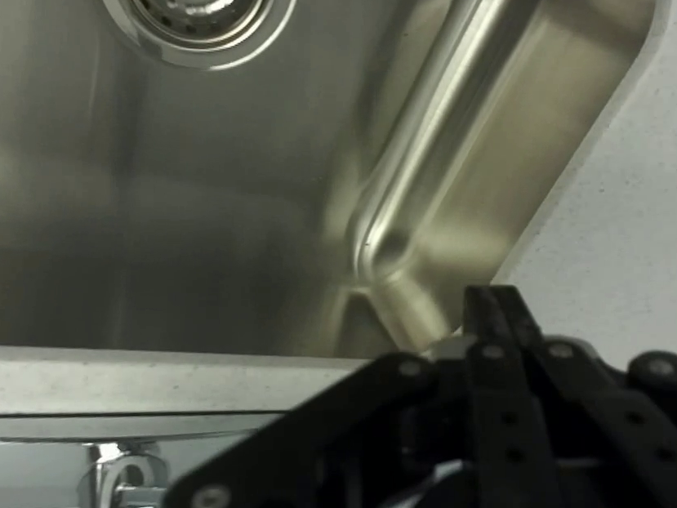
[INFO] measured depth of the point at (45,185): 15 inches
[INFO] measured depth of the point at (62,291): 14 inches
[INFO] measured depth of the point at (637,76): 11 inches
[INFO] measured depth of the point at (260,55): 15 inches
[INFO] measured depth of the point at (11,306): 13 inches
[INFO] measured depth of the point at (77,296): 15 inches
